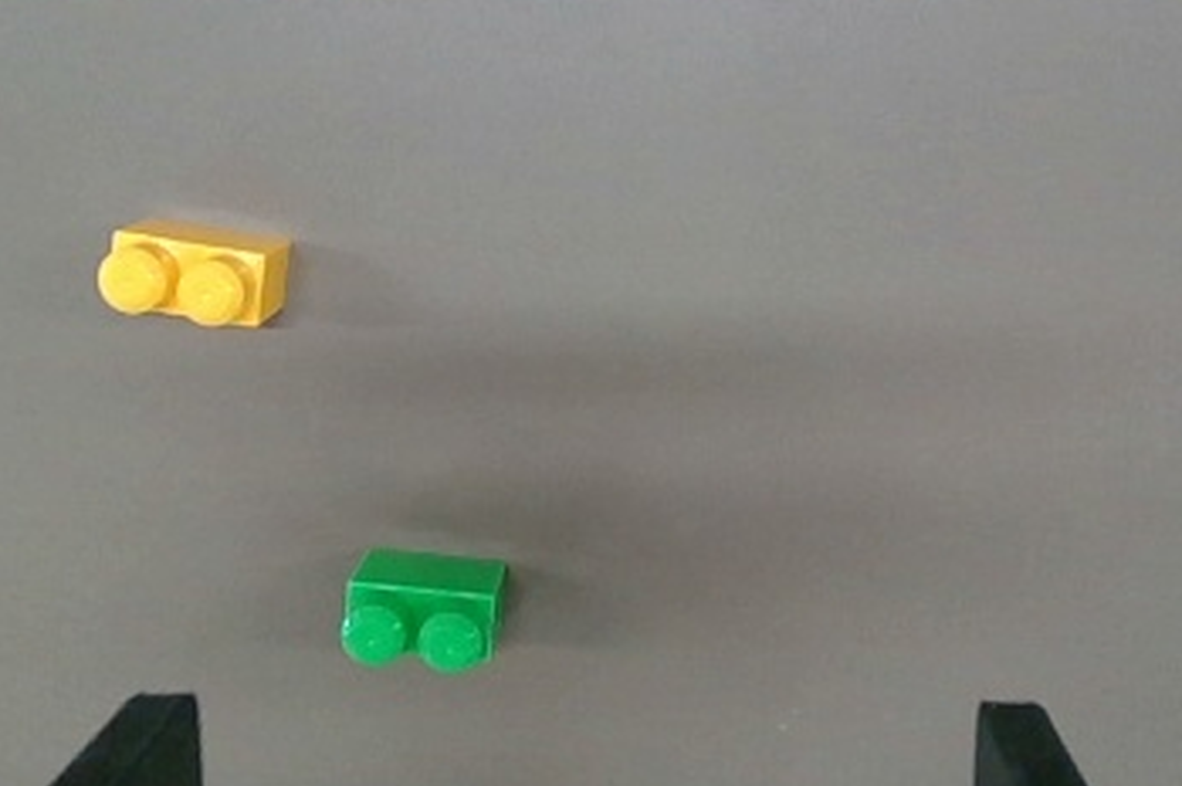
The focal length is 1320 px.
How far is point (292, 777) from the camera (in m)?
0.604
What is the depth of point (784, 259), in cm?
57.2
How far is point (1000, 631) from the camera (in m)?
0.600
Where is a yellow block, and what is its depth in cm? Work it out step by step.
Pixel: (204, 272)
Opposite edges: (108, 261), (282, 287)
Apparent size = sqrt((282 - 108)^2 + (287 - 261)^2) = 176 px
True size: about 6.8 cm
Distance from the camera = focal length * true size / apparent size = 1320 * 6.8 / 176 = 51.0 cm
